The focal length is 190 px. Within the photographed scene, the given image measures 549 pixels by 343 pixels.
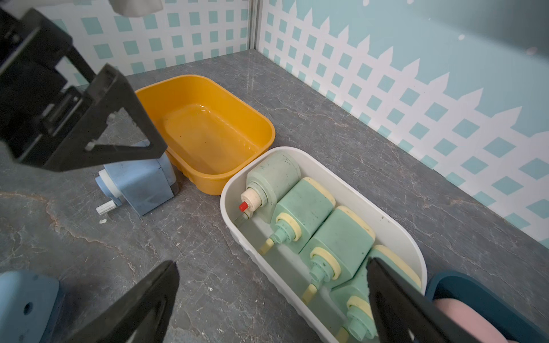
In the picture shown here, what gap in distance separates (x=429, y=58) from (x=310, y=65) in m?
0.297

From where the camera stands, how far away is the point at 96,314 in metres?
0.204

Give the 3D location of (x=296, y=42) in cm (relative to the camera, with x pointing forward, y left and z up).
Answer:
(59.4, -8.0, 35.6)

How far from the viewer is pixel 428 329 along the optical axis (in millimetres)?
61

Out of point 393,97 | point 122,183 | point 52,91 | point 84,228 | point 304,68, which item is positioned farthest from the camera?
point 304,68

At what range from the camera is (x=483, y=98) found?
357 millimetres

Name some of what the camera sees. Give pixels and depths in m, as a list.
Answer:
- blue sharpener (139, 183): 0.232 m

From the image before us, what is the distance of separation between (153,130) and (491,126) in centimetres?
55.8

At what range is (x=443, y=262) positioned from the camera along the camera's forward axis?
0.992 feet

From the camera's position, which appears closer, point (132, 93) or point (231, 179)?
point (132, 93)

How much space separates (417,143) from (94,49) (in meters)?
0.794

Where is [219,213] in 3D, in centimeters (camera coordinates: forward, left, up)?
(29.4, 7.8, -6.8)

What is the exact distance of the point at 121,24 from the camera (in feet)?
1.480

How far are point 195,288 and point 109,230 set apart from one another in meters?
0.139

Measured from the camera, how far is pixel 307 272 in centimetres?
26.0

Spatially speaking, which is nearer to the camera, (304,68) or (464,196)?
(464,196)

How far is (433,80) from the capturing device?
0.398 meters

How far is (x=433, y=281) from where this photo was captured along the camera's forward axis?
215 millimetres
